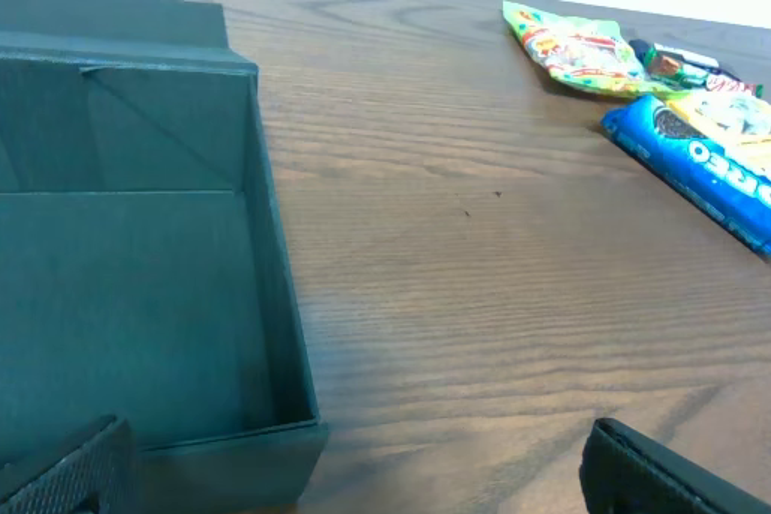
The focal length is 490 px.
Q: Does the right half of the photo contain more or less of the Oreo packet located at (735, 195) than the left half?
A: more
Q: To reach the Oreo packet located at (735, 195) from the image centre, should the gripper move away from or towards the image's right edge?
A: towards
